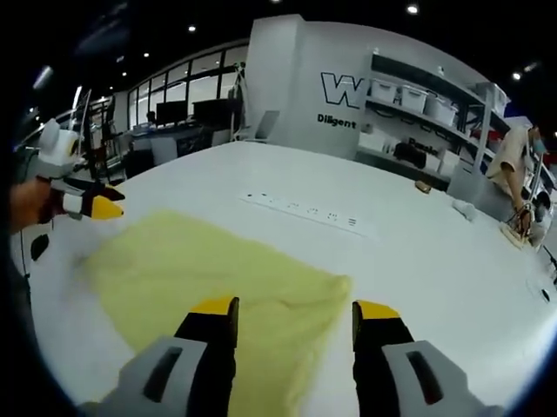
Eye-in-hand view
the point at (245,115) distance from viewpoint	215.3 centimeters
the point at (236,201) depth	37.7 centimeters
camera range to the point at (315,114)	220.0 centimeters
farther object (the point at (197,282) | the point at (287,361))	the point at (197,282)
depth at the point at (268,350)	13.6 centimeters
the point at (407,240) camera distance	32.0 centimeters
the point at (268,350) / the point at (287,361) distance	2.1 centimeters
